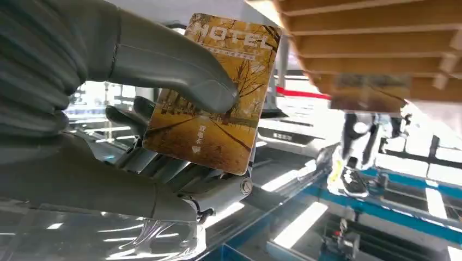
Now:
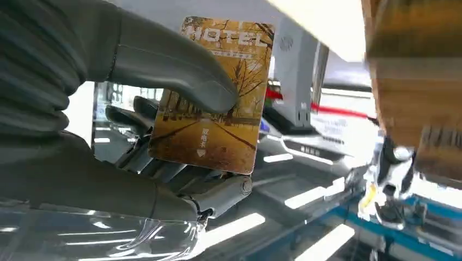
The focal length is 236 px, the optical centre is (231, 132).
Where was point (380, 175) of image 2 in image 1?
[343, 149]
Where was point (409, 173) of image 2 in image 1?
[368, 145]
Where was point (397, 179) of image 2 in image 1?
[358, 151]
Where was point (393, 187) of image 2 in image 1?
[355, 159]
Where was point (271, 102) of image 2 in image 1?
hidden
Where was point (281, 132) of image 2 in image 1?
hidden
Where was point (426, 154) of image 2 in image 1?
[335, 93]
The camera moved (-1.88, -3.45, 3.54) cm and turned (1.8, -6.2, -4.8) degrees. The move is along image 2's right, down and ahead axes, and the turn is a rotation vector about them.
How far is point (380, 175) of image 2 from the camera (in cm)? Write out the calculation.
Same point in image 1: (343, 149)
Lens distortion: small
Corrected for the turn = (343, 149) rotated by (-1.8, 6.2, 4.8) degrees = (374, 169)
Disparity in x = 374 − 380 = -6 px, too small to triangulate
Depth by eye ≈ 172.2 cm
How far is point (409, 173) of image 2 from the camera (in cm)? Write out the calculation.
Same point in image 1: (368, 145)
Lens distortion: small
Corrected for the turn = (368, 145) rotated by (-1.8, 6.2, 4.8) degrees = (403, 167)
Disparity in x = 403 − 409 = -6 px, too small to triangulate
Depth by eye ≈ 163.5 cm
